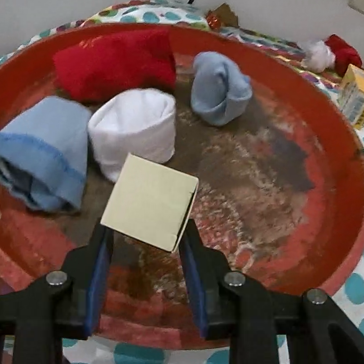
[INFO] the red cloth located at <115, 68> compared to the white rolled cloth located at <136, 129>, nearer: the white rolled cloth
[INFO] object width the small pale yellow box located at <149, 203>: 30 millimetres
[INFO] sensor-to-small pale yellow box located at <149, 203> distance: 100 millimetres
